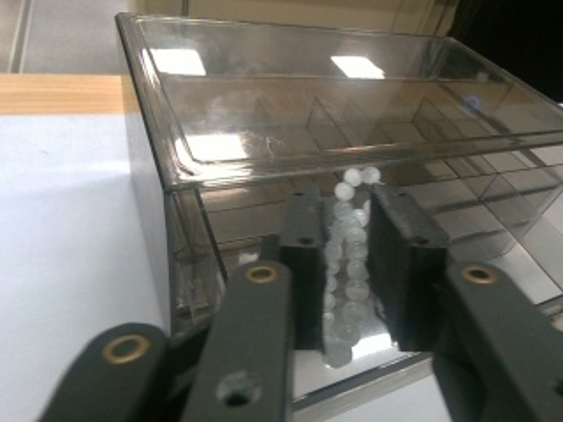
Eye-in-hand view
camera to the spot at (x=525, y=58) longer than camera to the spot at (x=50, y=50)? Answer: no
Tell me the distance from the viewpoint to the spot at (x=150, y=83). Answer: About 5.8 in from the camera.
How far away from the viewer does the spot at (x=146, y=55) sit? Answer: Its depth is about 6.5 in.
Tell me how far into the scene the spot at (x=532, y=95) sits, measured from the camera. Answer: Somewhere near 8.6 in.
